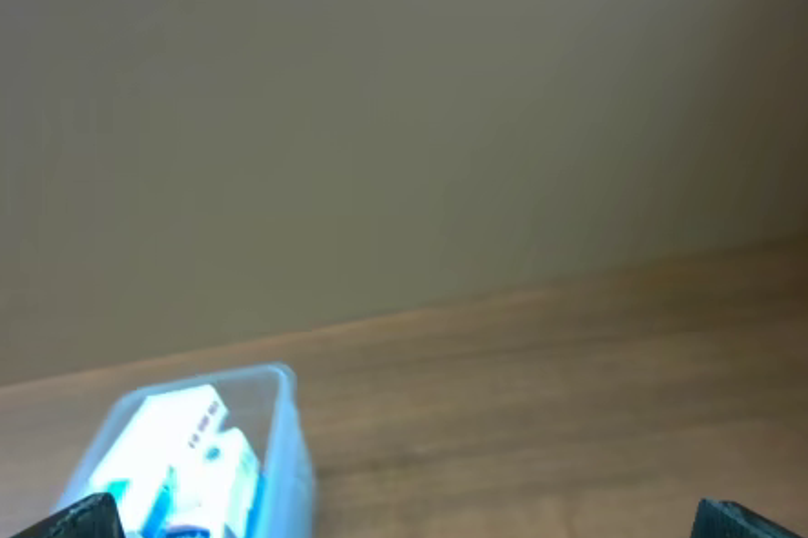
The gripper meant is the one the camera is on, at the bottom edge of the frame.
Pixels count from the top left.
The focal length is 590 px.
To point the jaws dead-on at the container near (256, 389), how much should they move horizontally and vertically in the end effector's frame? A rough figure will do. It's 12 cm left and 16 cm down in the gripper's frame.
